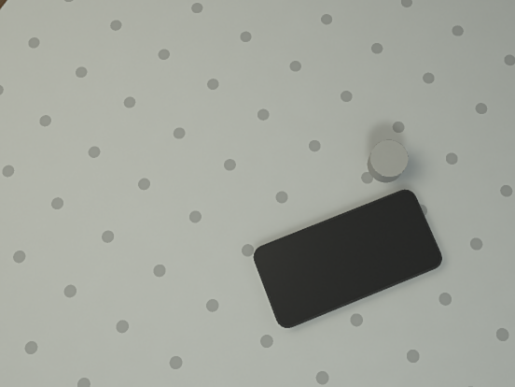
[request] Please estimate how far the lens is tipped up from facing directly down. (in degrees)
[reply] 11
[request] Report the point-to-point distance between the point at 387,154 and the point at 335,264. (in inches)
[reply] 4
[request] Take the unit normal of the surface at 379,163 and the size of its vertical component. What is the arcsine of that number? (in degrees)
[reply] 90
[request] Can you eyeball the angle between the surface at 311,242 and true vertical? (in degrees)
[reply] 90
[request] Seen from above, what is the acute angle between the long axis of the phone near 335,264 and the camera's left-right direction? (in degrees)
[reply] 21
